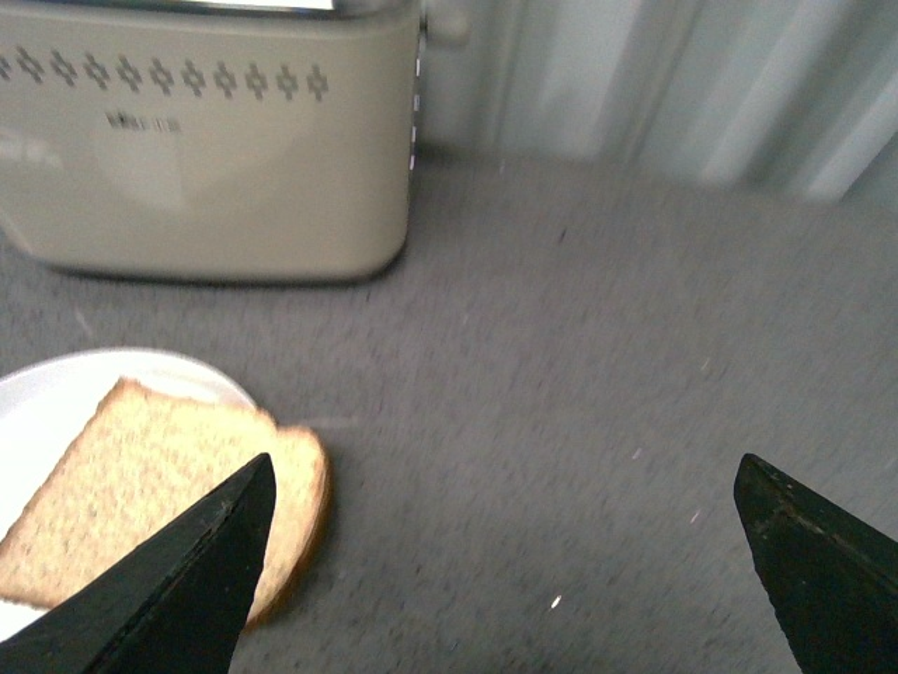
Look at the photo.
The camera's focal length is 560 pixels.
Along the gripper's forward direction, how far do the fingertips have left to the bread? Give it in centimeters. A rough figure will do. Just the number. 13
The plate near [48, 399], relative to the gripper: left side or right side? left
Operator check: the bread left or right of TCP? left
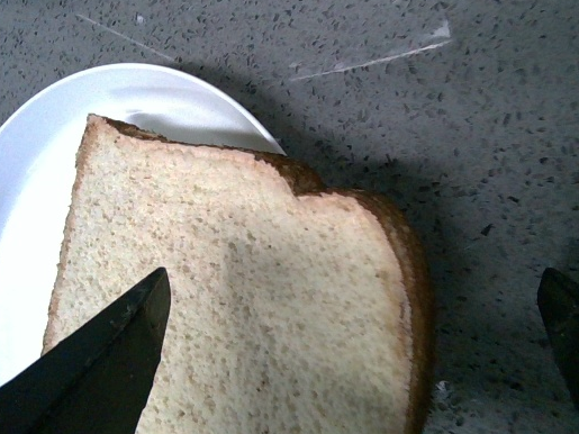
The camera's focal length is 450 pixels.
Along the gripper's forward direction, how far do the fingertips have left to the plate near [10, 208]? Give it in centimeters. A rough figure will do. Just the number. 8
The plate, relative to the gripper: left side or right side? left
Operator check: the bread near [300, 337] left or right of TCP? left
